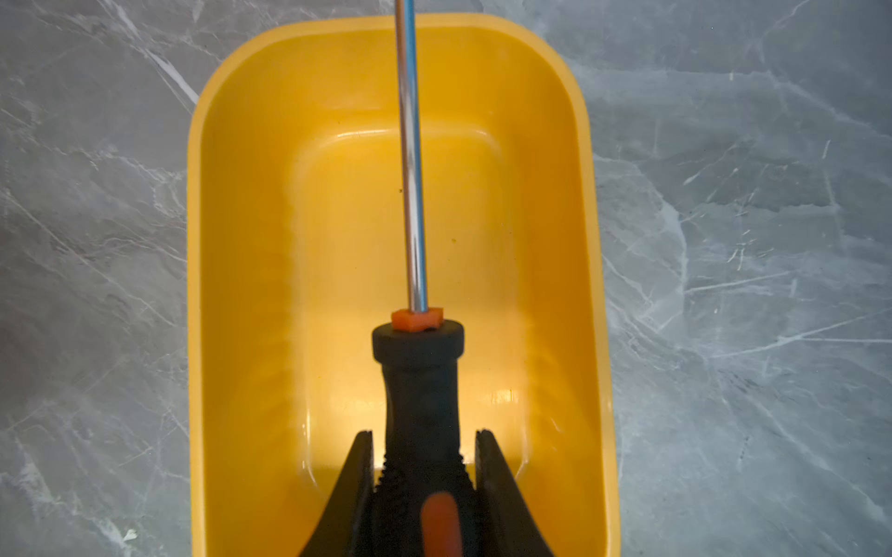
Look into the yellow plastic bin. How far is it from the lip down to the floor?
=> 63 mm
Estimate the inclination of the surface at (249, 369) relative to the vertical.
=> 5 degrees
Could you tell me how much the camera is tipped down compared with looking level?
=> 88 degrees
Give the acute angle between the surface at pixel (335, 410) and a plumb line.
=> 89 degrees
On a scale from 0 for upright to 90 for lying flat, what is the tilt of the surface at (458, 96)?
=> 5 degrees
